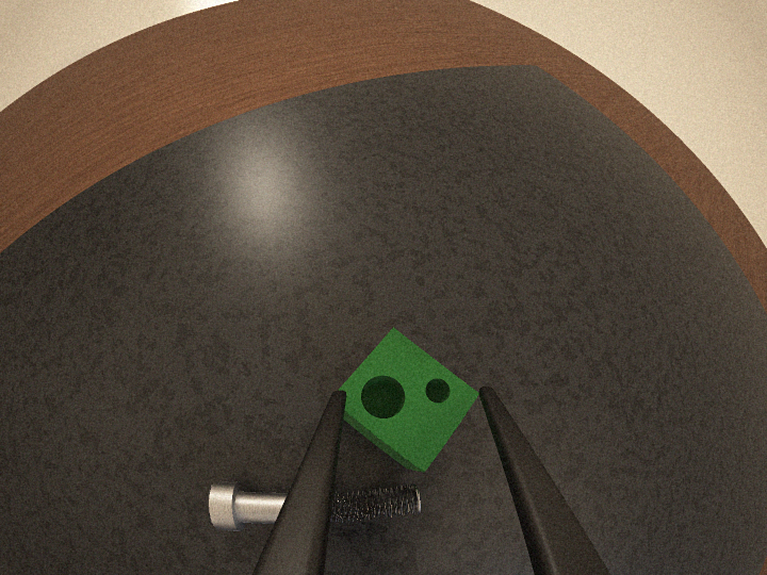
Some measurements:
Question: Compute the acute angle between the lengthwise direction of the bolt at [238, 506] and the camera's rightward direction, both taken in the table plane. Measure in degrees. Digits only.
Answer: 6

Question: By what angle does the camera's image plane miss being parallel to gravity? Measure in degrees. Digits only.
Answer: 61

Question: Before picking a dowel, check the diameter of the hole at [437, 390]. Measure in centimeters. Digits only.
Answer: 1.4

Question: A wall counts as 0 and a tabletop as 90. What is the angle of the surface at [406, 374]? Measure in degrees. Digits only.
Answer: 90

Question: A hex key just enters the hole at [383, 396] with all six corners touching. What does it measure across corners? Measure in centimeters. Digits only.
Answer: 2.3

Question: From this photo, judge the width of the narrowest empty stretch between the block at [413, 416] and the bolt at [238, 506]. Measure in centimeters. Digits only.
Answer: 0.9

